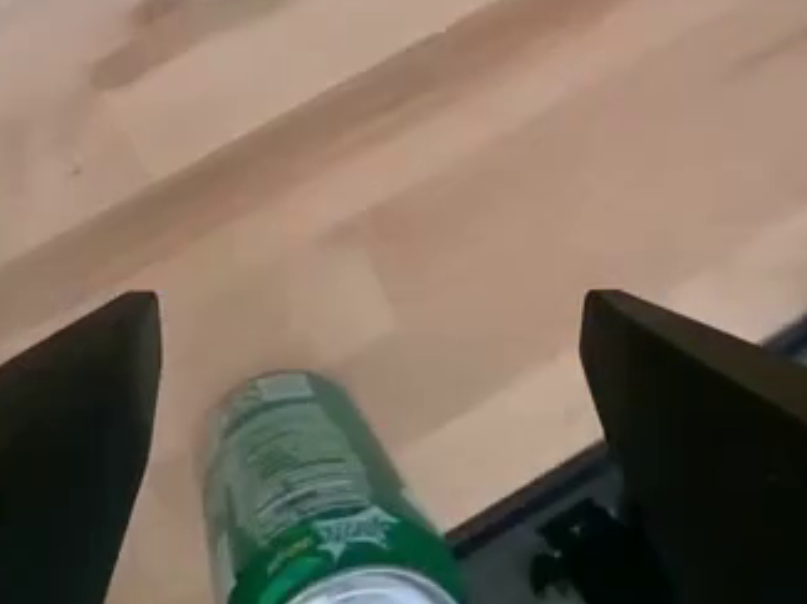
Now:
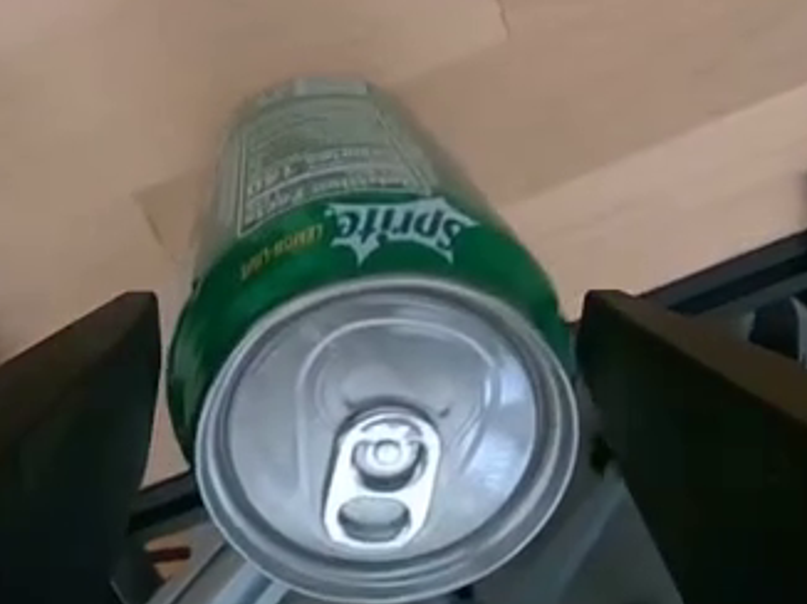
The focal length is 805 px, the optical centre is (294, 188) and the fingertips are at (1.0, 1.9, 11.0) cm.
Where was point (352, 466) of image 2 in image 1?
out of view
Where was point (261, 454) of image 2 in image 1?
out of view
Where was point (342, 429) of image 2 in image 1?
out of view
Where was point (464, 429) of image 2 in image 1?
out of view
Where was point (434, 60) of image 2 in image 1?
[350, 348]
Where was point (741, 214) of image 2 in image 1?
[565, 430]
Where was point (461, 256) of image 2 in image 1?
[392, 545]
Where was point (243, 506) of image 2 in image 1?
out of view
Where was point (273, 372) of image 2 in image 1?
out of view
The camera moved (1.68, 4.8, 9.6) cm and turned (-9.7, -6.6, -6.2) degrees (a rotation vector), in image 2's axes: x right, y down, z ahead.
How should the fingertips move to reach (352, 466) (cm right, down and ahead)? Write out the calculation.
Match in image 1: out of view, so can't triangulate
Depth: about 10.5 cm
Right of the camera = (x - centre x) * depth / focal length = (352 - 294) * 10.5 / 805 = 0.8 cm
Down from the camera = (y - centre y) * depth / focal length = (466 - 188) * 10.5 / 805 = 3.6 cm
From the fingertips = (right, down, depth) - fingertips = (0.8, 3.6, 10.5) - (1.0, 1.9, 11.0) = (-0.2, 1.7, -0.5) cm
Would the fingertips close on that exact spot? maybe
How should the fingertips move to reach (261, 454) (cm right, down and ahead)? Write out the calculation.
Match in image 1: out of view, so can't triangulate
Depth: about 10.7 cm
Right of the camera = (x - centre x) * depth / focal length = (261 - 294) * 10.7 / 805 = -0.4 cm
Down from the camera = (y - centre y) * depth / focal length = (454 - 188) * 10.7 / 805 = 3.5 cm
From the fingertips = (right, down, depth) - fingertips = (-0.4, 3.5, 10.7) - (1.0, 1.9, 11.0) = (-1.4, 1.6, -0.3) cm
Would the fingertips close on that exact spot? maybe
